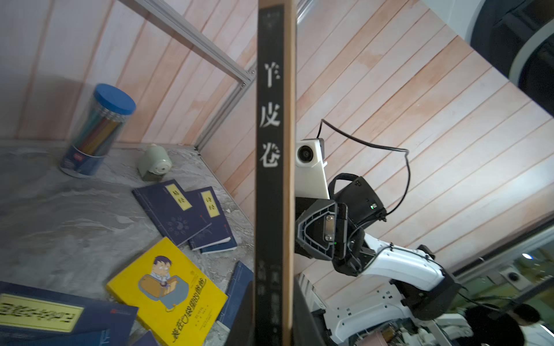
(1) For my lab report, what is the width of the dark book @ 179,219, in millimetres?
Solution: I'd say 111mm.
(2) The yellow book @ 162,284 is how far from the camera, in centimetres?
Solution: 40.7cm, roughly.
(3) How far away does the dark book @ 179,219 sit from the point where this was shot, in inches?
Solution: 21.1in, roughly.
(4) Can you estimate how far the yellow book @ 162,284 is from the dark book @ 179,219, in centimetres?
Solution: Around 16.7cm.
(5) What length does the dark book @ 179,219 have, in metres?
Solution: That's around 0.177m.
